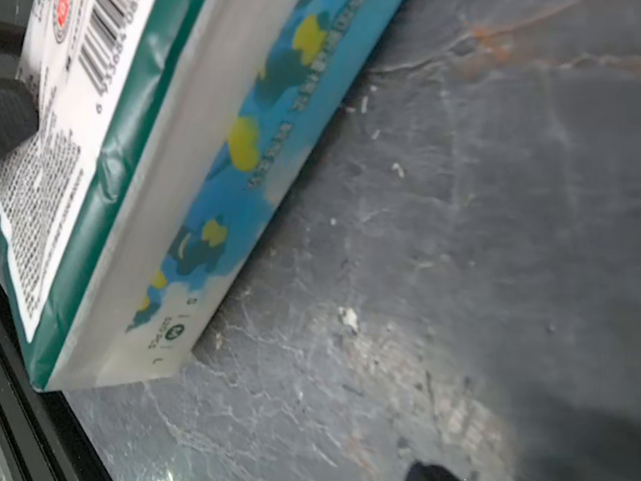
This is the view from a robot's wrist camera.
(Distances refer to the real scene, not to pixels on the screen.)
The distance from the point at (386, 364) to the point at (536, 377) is 3 cm.
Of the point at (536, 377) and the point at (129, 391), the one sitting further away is the point at (129, 391).
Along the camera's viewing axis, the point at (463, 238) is 13 cm out.
